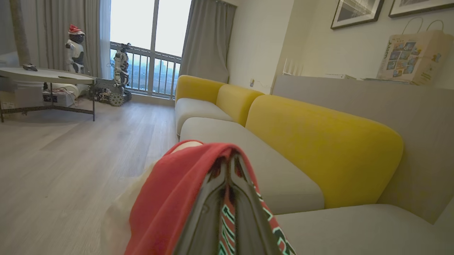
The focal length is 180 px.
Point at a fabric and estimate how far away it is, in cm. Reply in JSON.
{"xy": [211, 13], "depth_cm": 315.6}
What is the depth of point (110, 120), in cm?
202.5
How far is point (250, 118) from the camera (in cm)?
163.3
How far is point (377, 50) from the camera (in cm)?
123.9
